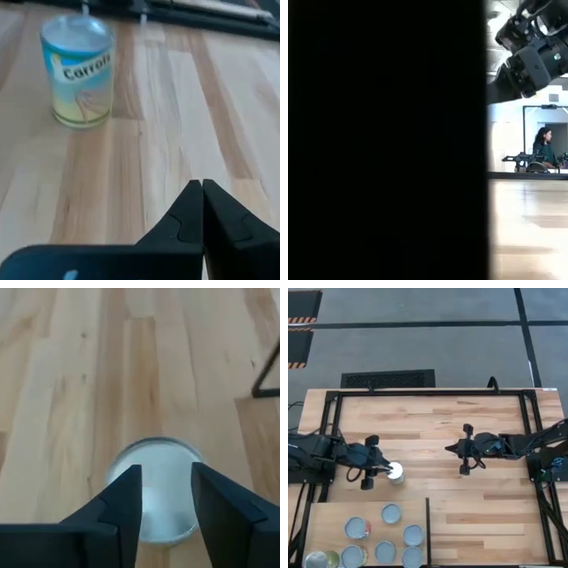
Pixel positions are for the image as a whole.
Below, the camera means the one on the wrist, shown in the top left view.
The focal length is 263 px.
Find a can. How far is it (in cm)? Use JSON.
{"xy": [78, 72], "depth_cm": 25.2}
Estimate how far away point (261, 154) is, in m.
0.34
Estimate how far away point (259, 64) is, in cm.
50.4
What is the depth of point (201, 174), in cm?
29.5
